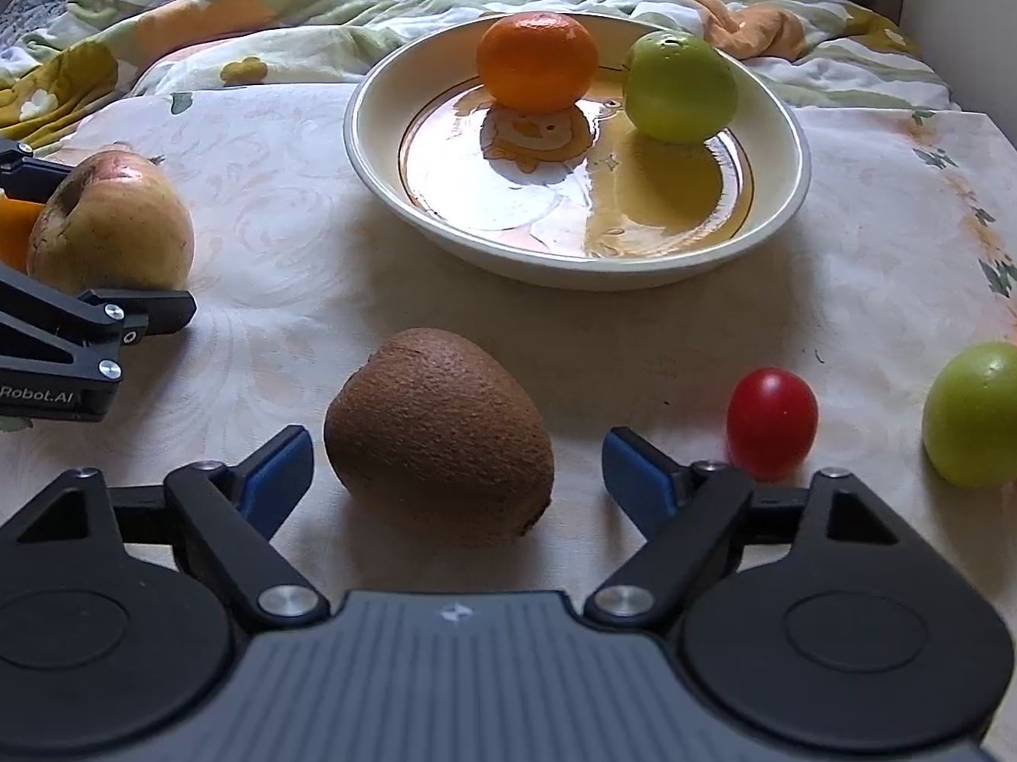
Would the green apple need a longer hook than the red cherry tomato at (x=772, y=423) to pull it in to the camera?
Answer: yes
Considering only the green apple and the brown kiwi, is the green apple in the foreground or the background?
Answer: the background
In pixel coordinates where y counts downward from the top row, which of the small orange fruit at (x=11, y=232) or the red cherry tomato at (x=772, y=423) has the smaller y value?
Answer: the small orange fruit
To shift a zoomed-in viewing window from the small orange fruit at (x=11, y=232) over to the green apple, would the window move right or left?
Answer: right
Would a right-to-left scan of this photo reach the small orange fruit at (x=11, y=232) before the red cherry tomato at (x=772, y=423)?
Answer: no
Where should a robot be, left or right of the green apple, to push it away from the side edge of the picture it's nearest?
Answer: right
